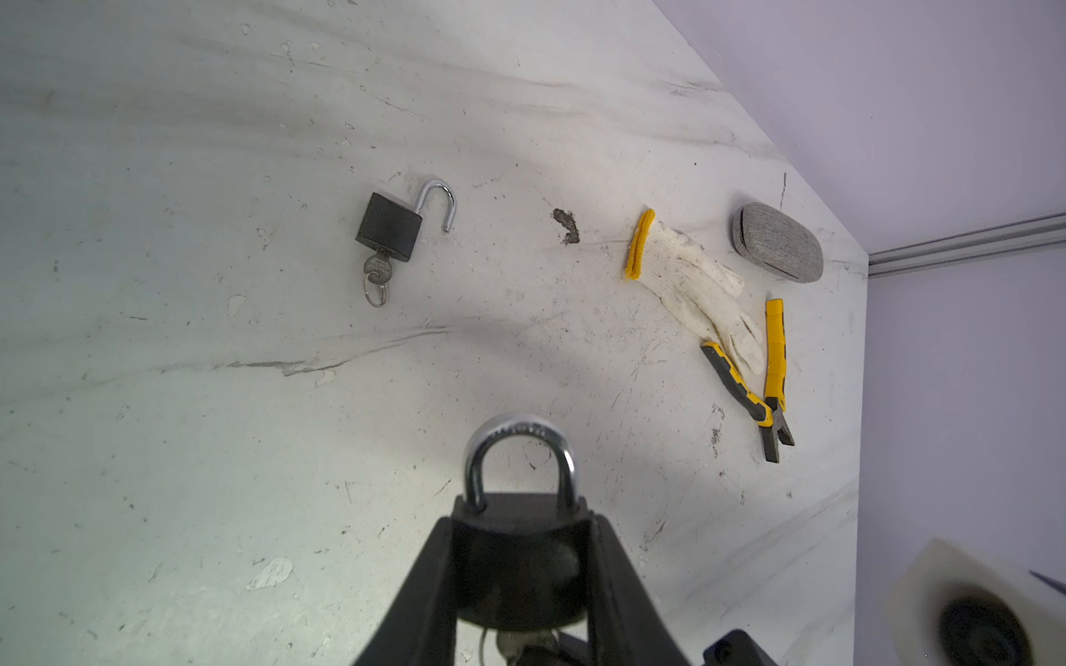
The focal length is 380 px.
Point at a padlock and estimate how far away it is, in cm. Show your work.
Location: (519, 533)
Endpoints: (454, 522), (590, 522)
Size in pixels = 590 - 454 = 136 px
Actual size ≈ 3.0 cm
Depth = focal length * actual size / size in pixels = 380 * 3.0 / 136 = 8.4 cm
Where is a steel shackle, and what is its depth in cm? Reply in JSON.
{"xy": [505, 426], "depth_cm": 8.2}
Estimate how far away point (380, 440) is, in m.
0.221
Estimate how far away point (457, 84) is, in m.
0.268
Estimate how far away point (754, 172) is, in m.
0.464
